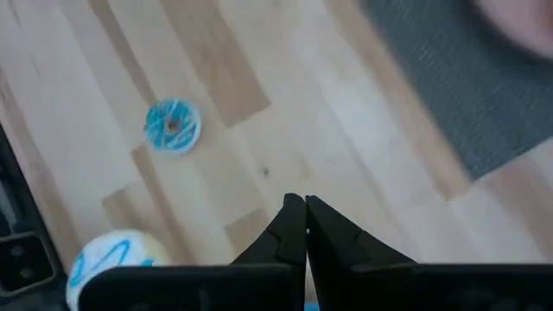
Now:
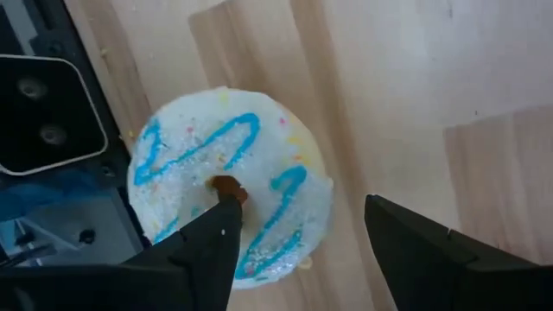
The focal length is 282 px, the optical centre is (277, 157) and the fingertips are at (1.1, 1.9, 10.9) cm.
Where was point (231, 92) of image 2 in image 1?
[118, 232]
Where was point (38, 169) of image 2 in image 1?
[19, 290]
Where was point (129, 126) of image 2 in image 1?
[67, 261]
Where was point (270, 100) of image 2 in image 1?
[138, 232]
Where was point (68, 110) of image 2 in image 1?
[35, 258]
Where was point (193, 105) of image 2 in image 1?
[100, 242]
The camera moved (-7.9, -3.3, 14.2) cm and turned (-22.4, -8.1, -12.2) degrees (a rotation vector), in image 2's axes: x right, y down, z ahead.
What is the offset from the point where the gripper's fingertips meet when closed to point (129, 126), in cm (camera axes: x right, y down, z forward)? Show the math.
Same point in image 1: (67, 261)
Lens distortion: small, but there's too little parallax to triangulate reliably
Depth ≈ 13.6 cm
Right of the camera = (x − centre x) × depth / focal length = (129 − 277) × 13.6 / 282 = -7.1 cm
Down from the camera = (y − centre y) × depth / focal length = (126 − 157) × 13.6 / 282 = -1.5 cm
From the fingertips = (right, down, depth) − fingertips = (-7.1, -1.5, 13.6) − (1.1, 1.9, 10.9) = (-8.2, -3.4, 2.7) cm
If I closed now, would that point be between the fingertips? no
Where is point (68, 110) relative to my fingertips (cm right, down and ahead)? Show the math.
Same point in image 1: (35, 258)
Lens distortion: small, but there's too little parallax to triangulate reliably
Depth ≈ 11.4 cm
Right of the camera ≈ -8.6 cm
Down from the camera ≈ -1.9 cm
From the fingertips = (right, down, depth) − fingertips = (-8.6, -1.9, 11.4) − (1.1, 1.9, 10.9) = (-9.7, -3.8, 0.5) cm
If I closed now, would that point be between the fingertips? no
